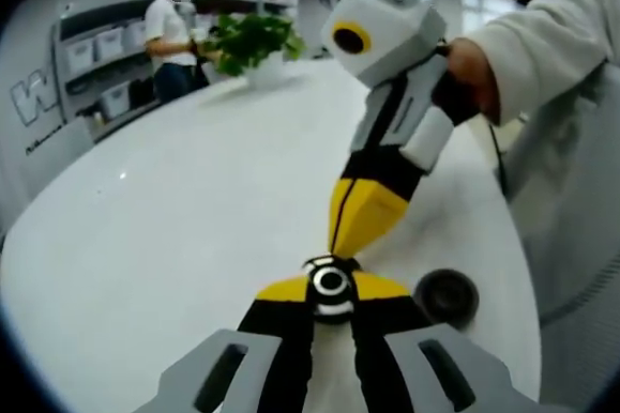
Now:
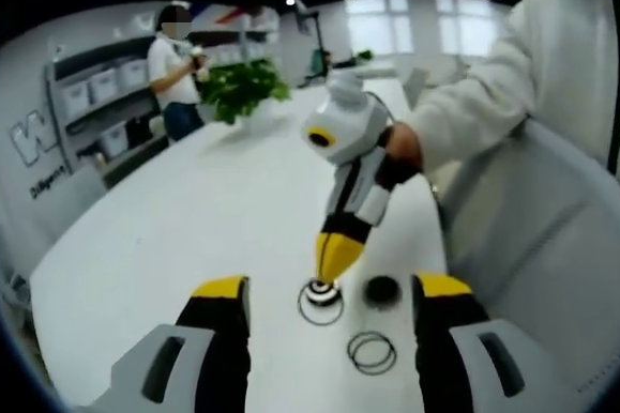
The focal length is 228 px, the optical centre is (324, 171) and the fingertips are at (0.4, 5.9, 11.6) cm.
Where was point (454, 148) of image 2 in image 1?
[533, 77]
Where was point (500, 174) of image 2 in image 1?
[573, 138]
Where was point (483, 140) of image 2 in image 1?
[565, 73]
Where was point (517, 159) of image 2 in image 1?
[598, 114]
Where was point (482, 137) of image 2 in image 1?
[564, 69]
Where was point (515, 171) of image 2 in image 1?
[595, 131]
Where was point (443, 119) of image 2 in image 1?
[516, 39]
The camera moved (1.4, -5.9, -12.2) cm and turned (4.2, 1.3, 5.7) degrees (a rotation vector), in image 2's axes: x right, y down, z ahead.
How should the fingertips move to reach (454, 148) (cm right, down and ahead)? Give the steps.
Same point in image 1: (533, 77)
Lens distortion: too large to triangulate
Depth by eye ≈ 24.0 cm
Right of the camera ≈ 15.5 cm
Down from the camera ≈ -2.8 cm
From the fingertips = (right, down, depth) - fingertips = (15.5, -2.8, 24.0) - (0.4, 5.9, 11.6) = (15.1, -8.7, 12.4) cm
Is that point where the fingertips would close? no
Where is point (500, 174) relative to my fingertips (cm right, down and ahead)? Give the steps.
Same point in image 1: (573, 138)
Lens distortion: too large to triangulate
Depth by eye ≈ 23.8 cm
Right of the camera ≈ 23.5 cm
Down from the camera ≈ 0.4 cm
From the fingertips = (right, down, depth) - fingertips = (23.5, 0.4, 23.8) - (0.4, 5.9, 11.6) = (23.1, -5.5, 12.2) cm
Is that point where the fingertips would close? no
